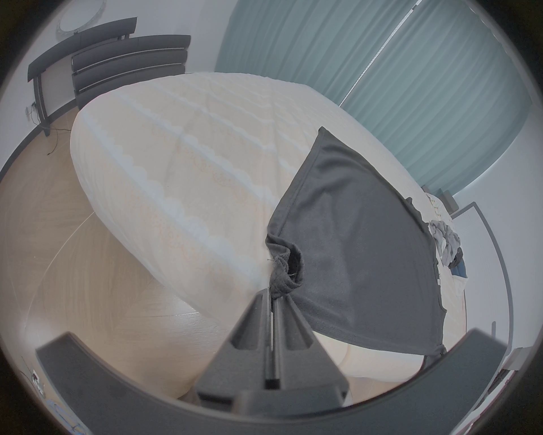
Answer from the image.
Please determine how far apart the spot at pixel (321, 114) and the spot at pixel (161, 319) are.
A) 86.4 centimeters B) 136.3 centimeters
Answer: A)
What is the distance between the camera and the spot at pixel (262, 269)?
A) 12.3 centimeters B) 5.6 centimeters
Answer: A)
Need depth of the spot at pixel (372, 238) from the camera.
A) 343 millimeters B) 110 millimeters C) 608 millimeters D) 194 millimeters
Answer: D)
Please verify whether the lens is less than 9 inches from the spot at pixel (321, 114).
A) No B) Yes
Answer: A)
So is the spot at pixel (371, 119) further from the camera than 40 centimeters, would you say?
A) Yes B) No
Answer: A)
